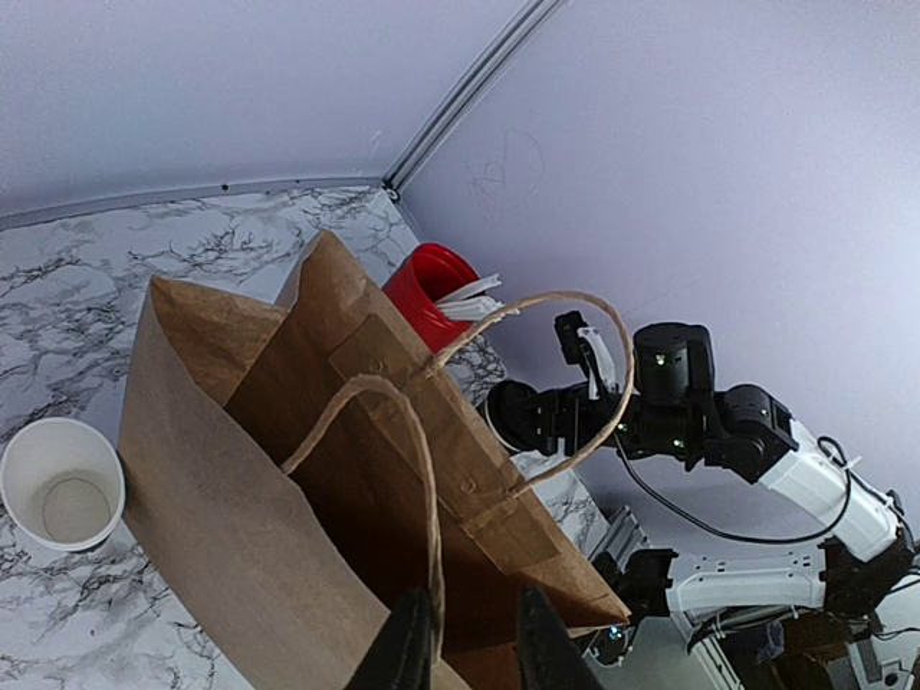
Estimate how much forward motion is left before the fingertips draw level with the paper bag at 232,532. 0.080 meters
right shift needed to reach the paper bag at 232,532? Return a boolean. false
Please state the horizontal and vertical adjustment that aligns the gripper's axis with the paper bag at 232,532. left by 0.110 meters and down by 0.068 meters
